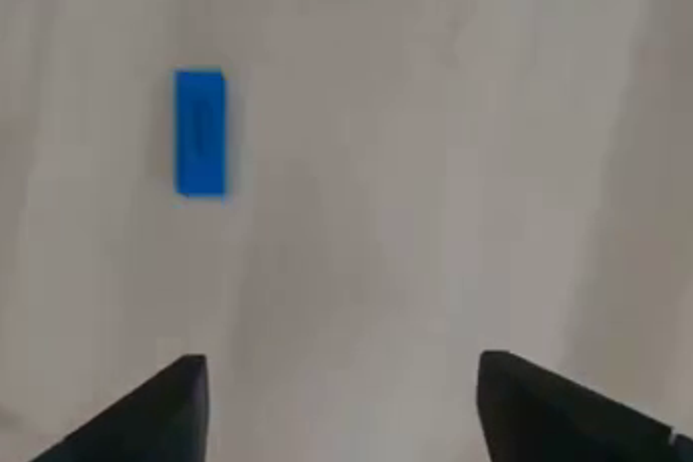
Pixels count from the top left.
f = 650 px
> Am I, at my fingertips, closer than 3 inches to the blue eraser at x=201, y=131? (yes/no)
No.
